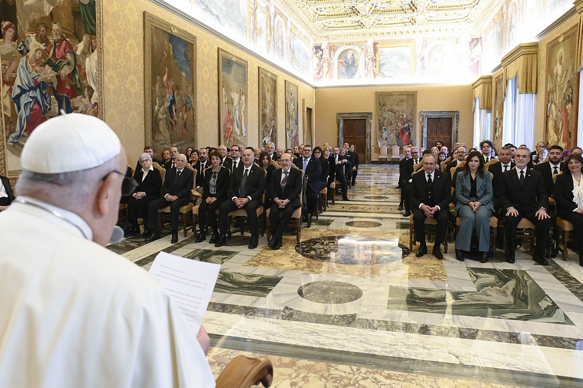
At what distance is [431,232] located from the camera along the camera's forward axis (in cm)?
701

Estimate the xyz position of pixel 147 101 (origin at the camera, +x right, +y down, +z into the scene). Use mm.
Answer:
(-3134, -2021, 9060)

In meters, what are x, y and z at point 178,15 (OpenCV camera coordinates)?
(-2.78, -4.42, 10.23)

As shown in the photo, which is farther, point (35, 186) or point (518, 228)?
point (518, 228)

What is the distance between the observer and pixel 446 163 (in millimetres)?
8654

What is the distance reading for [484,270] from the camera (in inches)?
221

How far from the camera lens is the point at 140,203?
7649 mm

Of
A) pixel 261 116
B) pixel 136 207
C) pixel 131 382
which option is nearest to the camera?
pixel 131 382

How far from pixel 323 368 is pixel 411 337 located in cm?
96

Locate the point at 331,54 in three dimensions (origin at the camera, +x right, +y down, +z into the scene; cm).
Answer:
(240, -839, 2472)

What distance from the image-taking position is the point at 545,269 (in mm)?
5598

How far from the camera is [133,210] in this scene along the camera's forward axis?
764 cm

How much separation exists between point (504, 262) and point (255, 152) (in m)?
8.54

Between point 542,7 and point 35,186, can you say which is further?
point 542,7

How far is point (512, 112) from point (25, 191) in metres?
16.4

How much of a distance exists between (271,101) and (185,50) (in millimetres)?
7091

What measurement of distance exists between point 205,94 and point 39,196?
36.2ft

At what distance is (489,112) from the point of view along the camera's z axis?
63.3ft

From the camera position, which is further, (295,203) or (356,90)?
(356,90)

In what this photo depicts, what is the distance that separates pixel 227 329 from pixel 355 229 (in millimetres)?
4850

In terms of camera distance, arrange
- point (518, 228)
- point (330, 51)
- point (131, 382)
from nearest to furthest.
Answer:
point (131, 382) → point (518, 228) → point (330, 51)

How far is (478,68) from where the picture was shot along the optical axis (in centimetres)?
2229

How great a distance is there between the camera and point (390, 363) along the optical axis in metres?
3.24
